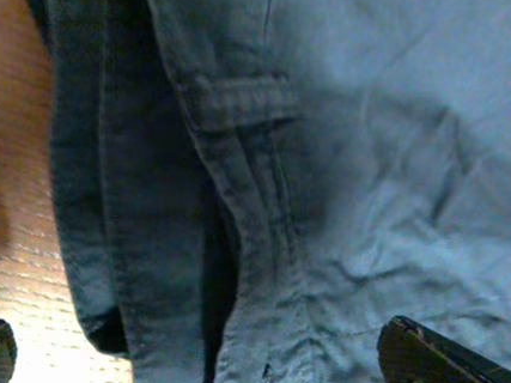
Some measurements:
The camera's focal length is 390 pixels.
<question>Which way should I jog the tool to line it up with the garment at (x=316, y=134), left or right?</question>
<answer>Right.</answer>
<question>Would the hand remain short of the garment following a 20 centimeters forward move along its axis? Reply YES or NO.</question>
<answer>NO.</answer>
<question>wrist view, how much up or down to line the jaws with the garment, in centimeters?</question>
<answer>Up by 2.6 centimeters.</answer>
